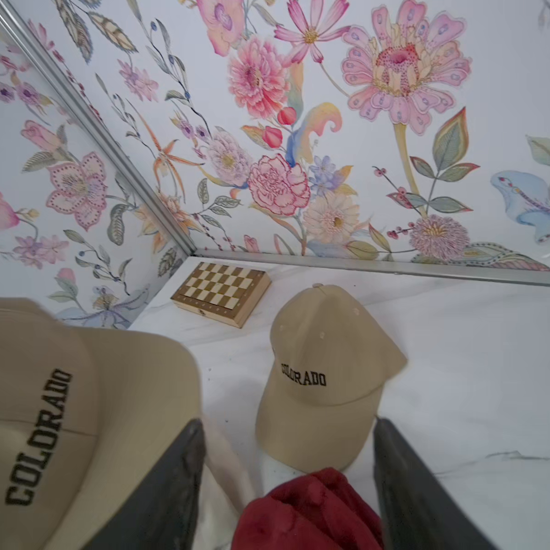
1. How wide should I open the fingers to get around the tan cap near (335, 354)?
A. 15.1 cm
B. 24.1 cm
A
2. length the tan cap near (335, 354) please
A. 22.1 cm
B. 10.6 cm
A
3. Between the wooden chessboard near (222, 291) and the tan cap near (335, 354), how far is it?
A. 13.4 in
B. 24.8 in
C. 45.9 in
A
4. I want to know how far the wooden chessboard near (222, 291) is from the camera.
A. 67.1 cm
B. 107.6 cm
A
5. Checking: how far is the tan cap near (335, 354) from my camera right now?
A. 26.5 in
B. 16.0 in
B
